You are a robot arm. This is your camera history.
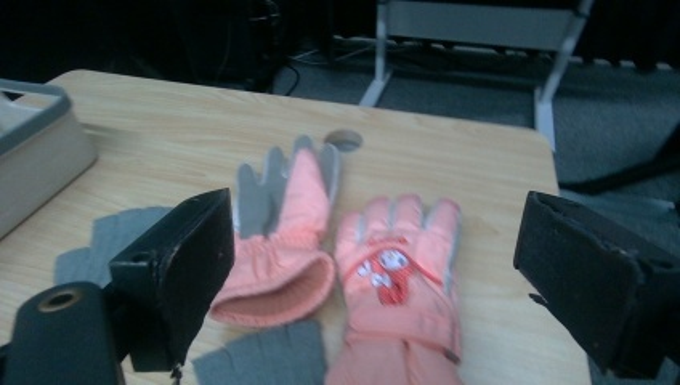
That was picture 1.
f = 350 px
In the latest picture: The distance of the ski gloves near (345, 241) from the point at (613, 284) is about 23.9 cm.
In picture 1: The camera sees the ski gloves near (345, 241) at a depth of 29.7 cm.
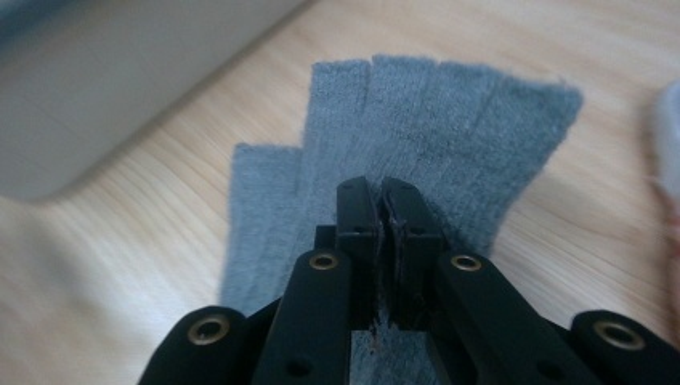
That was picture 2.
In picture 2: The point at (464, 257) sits 7.3 cm from the camera.
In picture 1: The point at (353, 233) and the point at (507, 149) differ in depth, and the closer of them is the point at (353, 233).
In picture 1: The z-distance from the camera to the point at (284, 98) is 52.9 cm.
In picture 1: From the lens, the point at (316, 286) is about 27.1 cm away.
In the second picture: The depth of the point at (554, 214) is 15.3 cm.
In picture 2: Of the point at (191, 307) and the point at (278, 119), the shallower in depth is the point at (191, 307).
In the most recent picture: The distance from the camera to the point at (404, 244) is 7.5 cm.
